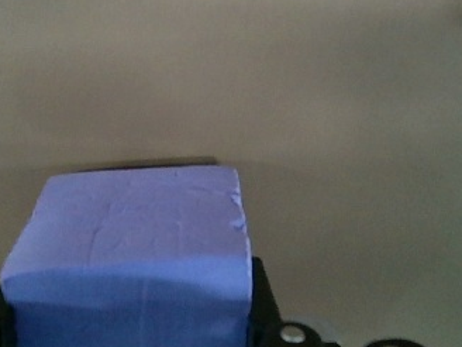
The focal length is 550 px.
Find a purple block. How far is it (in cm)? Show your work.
Location: (128, 268)
Edge pixels: (6, 295), (250, 295)
Span in pixels = 250 - 6 = 244 px
True span ≈ 5.6 cm
Depth = focal length × true span / span in pixels = 550 × 5.6 / 244 = 12.6 cm
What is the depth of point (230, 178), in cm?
15.8
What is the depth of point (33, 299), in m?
0.121
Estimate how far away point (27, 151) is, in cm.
18.0
